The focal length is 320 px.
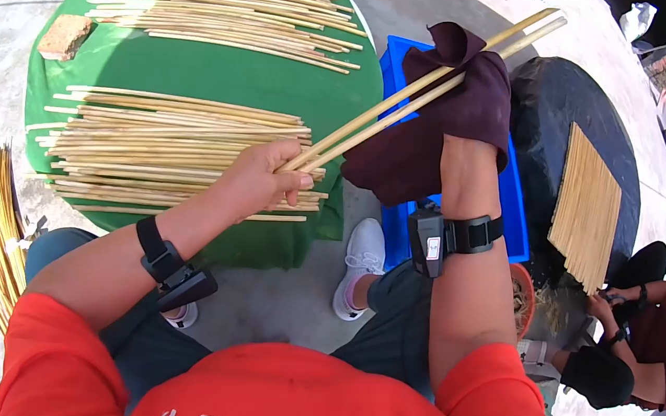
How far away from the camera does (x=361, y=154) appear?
0.507m

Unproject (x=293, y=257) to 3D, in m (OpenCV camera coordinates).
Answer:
(-0.091, 0.115, 0.740)

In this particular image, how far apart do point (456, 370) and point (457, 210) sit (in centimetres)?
16.5

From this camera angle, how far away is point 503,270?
0.982 ft

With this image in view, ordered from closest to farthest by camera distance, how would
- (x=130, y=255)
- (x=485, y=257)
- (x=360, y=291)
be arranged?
1. (x=130, y=255)
2. (x=485, y=257)
3. (x=360, y=291)

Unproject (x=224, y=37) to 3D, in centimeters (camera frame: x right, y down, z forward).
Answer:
(-23.4, -37.2, 60.1)

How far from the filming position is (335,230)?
0.809 m

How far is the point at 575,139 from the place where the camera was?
84.0cm

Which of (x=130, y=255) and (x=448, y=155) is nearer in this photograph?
(x=130, y=255)

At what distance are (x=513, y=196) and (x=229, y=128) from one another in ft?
2.581

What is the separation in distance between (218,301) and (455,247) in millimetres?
590

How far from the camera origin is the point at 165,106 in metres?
0.534

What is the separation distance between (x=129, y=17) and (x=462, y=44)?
72.7cm

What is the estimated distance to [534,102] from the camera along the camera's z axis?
0.852m

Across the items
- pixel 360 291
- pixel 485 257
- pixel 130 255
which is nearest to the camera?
pixel 130 255

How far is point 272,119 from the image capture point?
0.601 metres

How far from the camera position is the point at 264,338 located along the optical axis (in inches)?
28.48

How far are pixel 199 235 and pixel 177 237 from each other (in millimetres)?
21

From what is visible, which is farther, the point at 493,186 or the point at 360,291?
the point at 360,291

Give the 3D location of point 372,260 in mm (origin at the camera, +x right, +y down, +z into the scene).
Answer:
(93, 126, 755)

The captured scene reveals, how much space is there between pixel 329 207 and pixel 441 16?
0.967 meters

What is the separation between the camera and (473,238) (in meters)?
0.299
